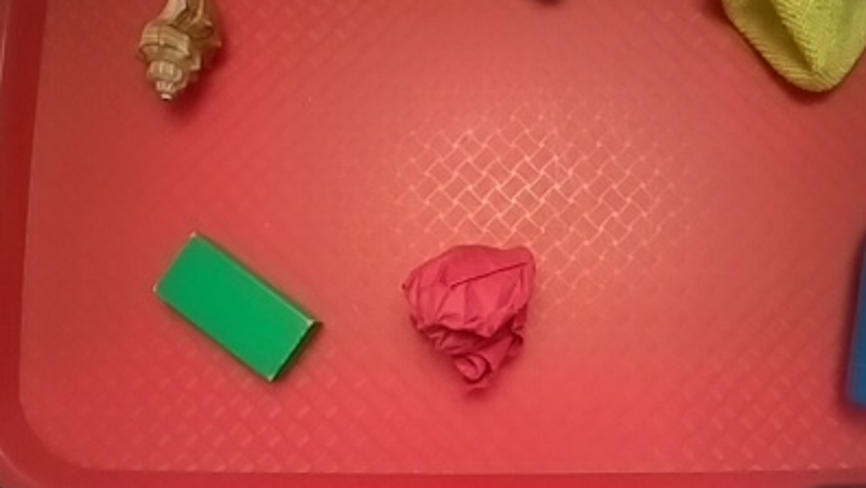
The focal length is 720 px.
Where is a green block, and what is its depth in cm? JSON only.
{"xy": [237, 307], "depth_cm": 28.8}
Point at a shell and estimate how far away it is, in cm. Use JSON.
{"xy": [178, 27], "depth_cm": 28.4}
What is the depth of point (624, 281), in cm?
29.8
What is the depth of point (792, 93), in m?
0.303
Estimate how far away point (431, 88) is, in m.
0.308
